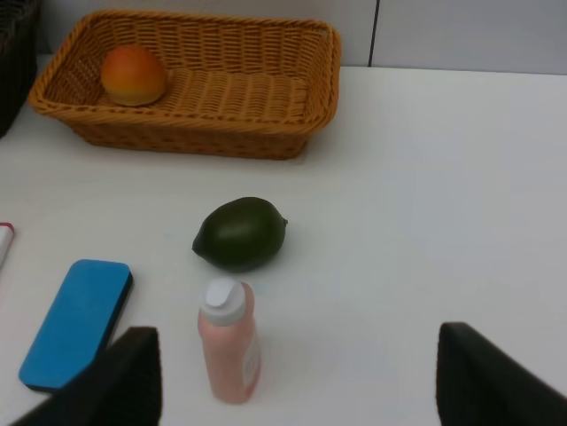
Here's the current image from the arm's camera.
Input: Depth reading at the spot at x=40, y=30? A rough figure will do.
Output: 64 cm
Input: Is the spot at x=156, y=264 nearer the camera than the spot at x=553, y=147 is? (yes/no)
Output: yes
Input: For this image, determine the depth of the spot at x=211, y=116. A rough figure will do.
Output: 48 cm
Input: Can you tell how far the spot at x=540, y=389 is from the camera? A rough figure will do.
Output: 10 cm
